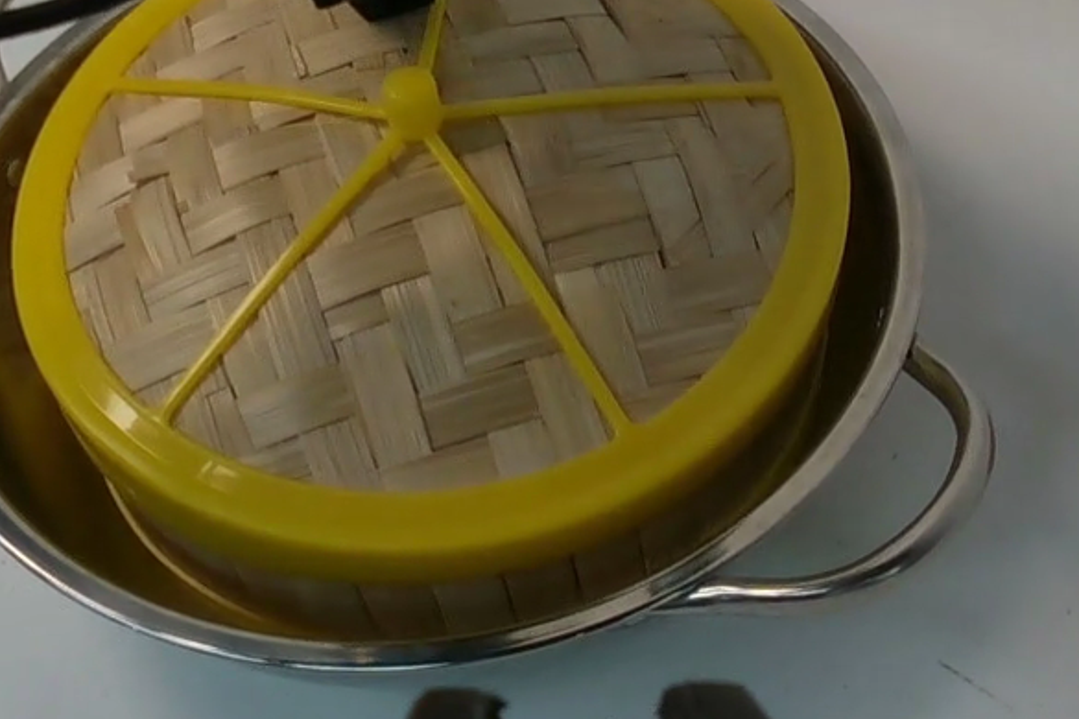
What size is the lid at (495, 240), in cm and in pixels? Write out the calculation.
Actual size ~ 21.9 cm
Endpoints: (26, 334), (846, 170)
Size in the image = sqrt((846 - 26)**2 + (334 - 170)**2) = 836 px
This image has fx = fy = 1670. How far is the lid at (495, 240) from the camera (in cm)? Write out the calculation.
Depth = focal length * actual size / size in the image = 1670 * 21.9 / 836 = 43.7 cm
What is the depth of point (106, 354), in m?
0.429
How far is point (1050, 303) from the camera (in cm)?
53.2
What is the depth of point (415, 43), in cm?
47.5
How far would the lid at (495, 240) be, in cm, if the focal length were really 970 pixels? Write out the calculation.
Depth = focal length * actual size / size in the image = 970 * 21.9 / 836 = 25.4 cm
